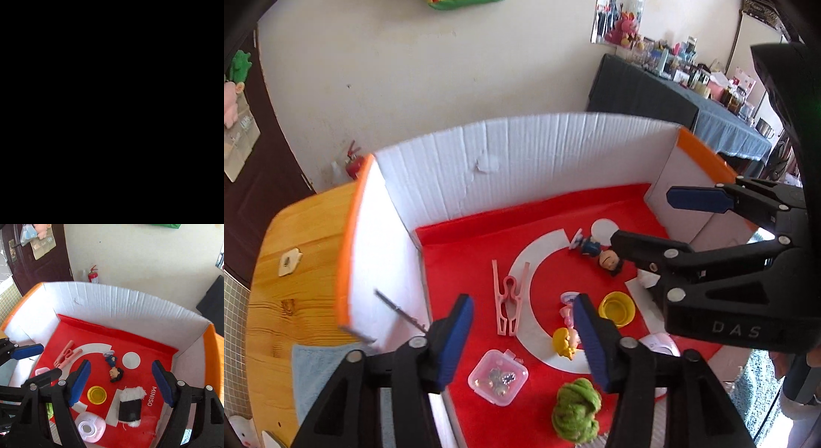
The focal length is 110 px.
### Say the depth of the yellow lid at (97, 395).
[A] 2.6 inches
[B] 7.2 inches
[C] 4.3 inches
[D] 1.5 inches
[B]

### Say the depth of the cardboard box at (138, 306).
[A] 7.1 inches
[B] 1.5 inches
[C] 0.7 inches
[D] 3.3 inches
[A]

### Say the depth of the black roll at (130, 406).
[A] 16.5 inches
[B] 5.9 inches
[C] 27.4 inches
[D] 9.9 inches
[B]

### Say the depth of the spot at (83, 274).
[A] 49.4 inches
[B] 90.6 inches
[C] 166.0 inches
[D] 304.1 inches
[A]

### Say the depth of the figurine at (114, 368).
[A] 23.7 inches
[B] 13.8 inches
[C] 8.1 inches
[C]

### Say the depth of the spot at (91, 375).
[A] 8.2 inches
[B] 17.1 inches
[A]

